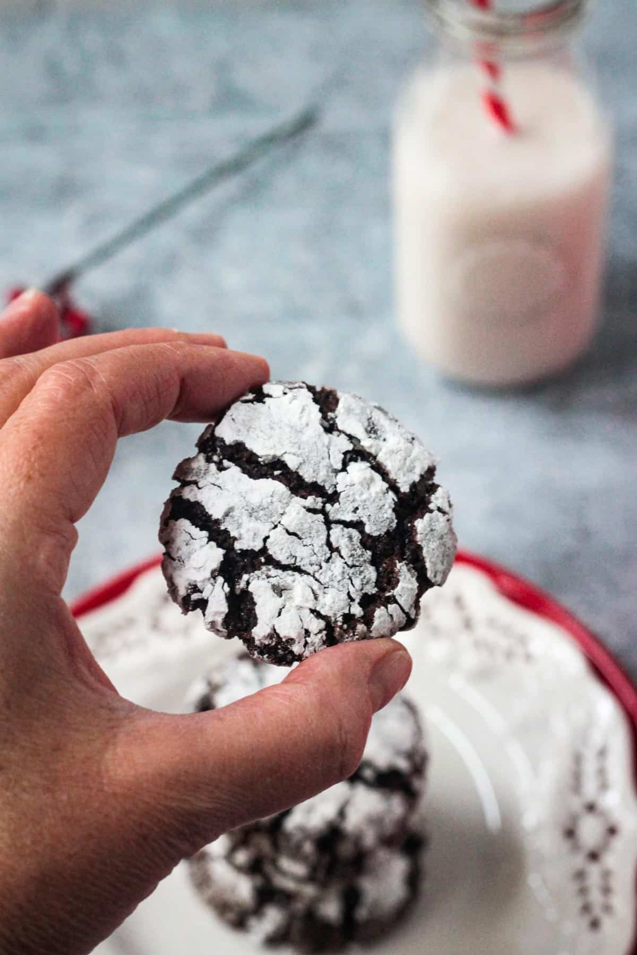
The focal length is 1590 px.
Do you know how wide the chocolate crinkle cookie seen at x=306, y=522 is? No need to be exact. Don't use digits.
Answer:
six centimetres
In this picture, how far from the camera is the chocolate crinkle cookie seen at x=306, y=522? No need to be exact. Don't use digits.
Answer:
thirty-two centimetres
